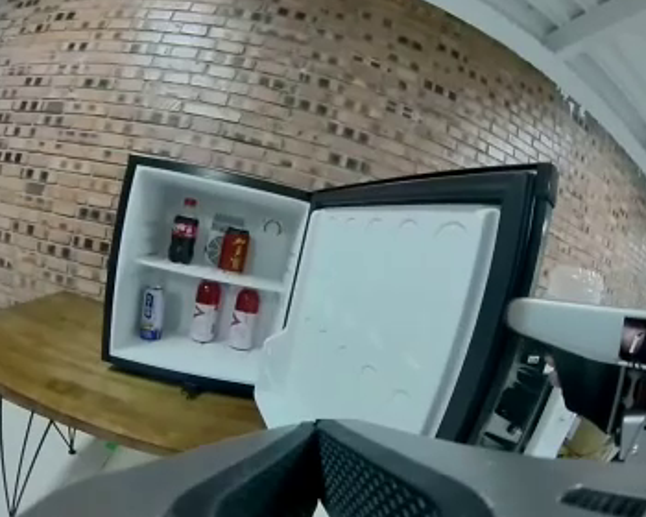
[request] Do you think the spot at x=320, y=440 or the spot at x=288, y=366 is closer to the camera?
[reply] spot at x=320, y=440
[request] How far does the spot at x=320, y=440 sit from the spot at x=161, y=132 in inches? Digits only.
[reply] 47.9
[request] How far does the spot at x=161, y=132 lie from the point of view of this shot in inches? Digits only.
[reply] 37.8
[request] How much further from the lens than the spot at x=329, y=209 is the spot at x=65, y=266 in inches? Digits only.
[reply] 16.8
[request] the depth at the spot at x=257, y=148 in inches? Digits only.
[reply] 41.0
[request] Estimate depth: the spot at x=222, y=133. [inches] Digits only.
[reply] 39.7
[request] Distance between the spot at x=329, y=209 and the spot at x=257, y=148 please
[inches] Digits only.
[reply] 27.6
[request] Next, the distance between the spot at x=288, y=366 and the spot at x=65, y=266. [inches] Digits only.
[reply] 44.0
